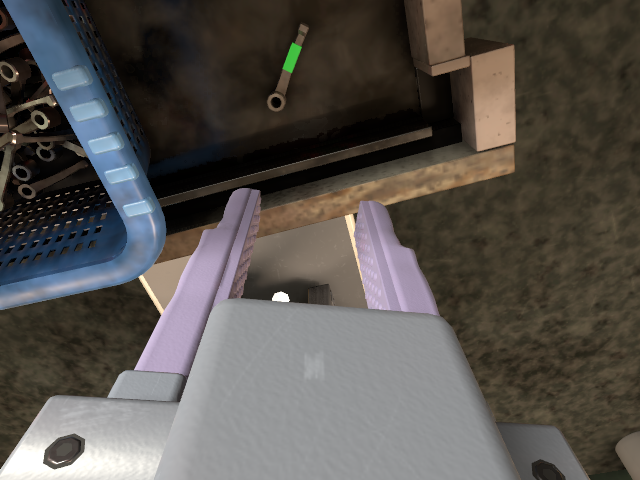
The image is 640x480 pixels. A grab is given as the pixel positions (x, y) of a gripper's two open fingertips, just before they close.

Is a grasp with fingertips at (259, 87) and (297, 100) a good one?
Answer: Yes

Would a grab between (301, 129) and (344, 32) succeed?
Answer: No

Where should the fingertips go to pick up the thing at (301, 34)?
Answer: [[272, 115], [311, 15]]

